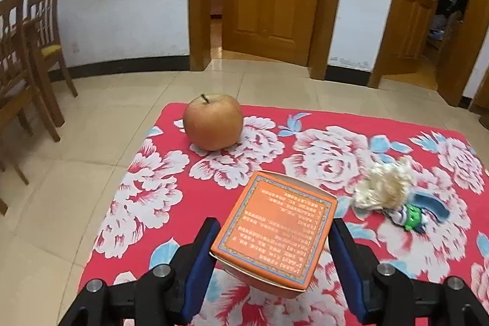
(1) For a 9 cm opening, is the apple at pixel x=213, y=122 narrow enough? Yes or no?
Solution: yes
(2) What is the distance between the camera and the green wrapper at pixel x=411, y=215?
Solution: 22.0 cm
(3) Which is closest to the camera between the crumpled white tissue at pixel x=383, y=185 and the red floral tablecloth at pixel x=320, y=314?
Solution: the red floral tablecloth
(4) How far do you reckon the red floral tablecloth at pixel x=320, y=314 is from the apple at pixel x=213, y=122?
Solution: 21.0 cm
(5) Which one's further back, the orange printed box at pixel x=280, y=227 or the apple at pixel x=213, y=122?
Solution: the apple
